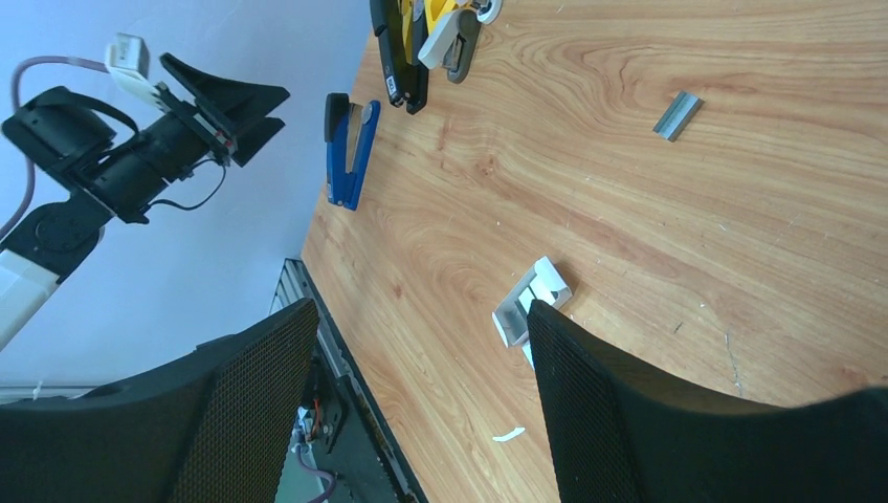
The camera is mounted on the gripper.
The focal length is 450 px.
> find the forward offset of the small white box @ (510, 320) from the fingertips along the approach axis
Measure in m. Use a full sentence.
For the fingertips to be even with the small white box @ (510, 320), the arm must advance 0.09 meters.
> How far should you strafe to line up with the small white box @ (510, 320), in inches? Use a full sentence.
The arm's lateral step to align the jaws with the small white box @ (510, 320) is 2 inches to the right.
